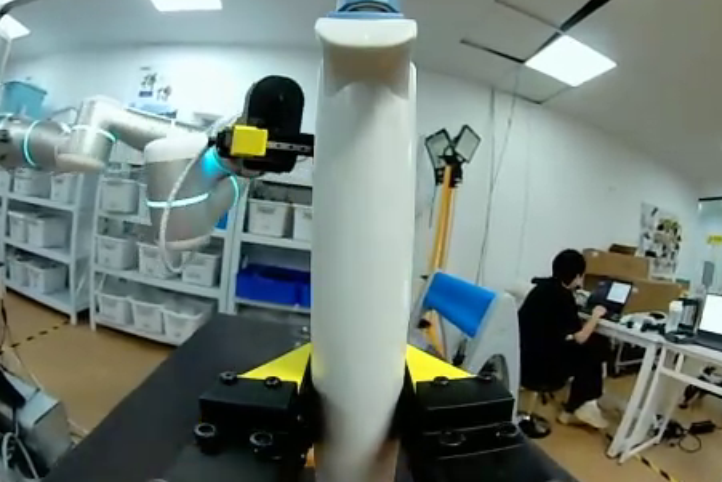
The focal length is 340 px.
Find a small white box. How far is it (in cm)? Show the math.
Pixel: (268, 215)
Endpoints: (248, 218), (290, 218)
Apparent size = 290 - 248 = 42 px
Physical size ≈ 28.6 cm
Depth = focal length · physical size / apparent size = 340 · 28.6 / 42 = 231.5 cm
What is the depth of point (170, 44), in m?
2.558
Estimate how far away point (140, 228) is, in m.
2.462
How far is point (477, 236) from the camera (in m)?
2.881
